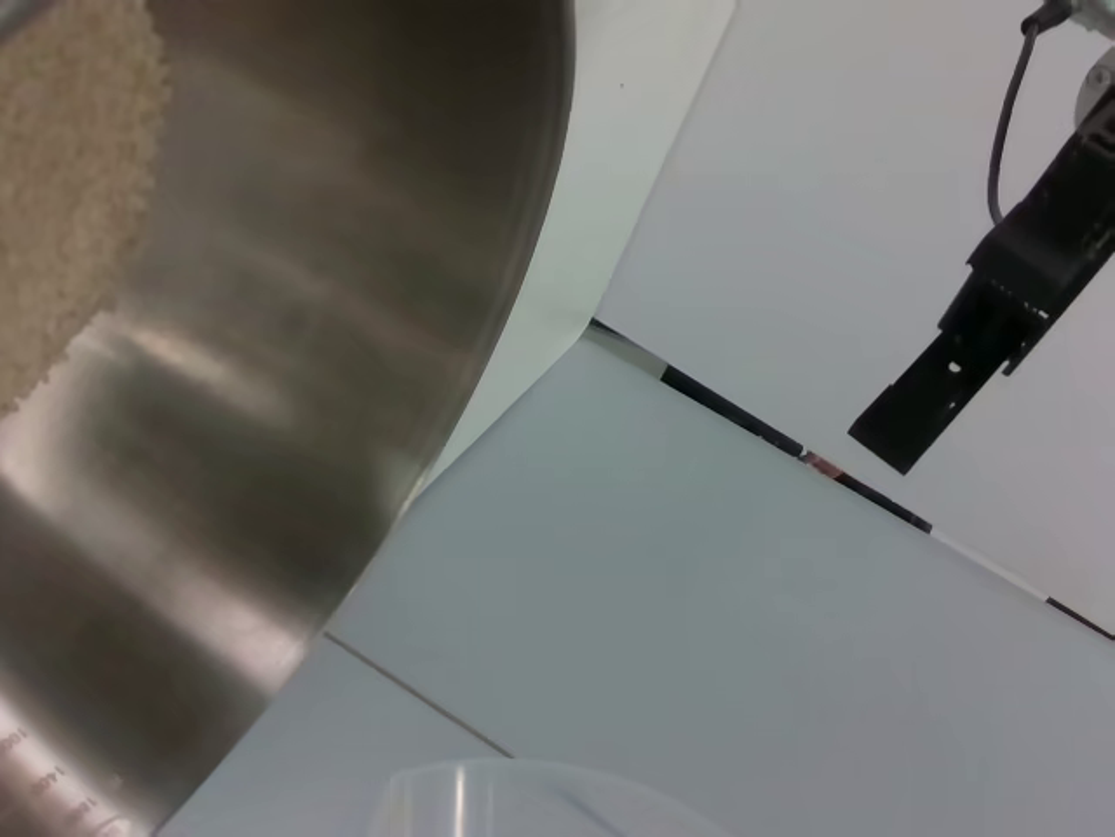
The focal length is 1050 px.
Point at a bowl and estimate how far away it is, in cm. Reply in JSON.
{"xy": [295, 349], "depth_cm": 28.2}
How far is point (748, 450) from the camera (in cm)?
87.3
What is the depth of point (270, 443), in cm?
28.6
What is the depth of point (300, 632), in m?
0.280
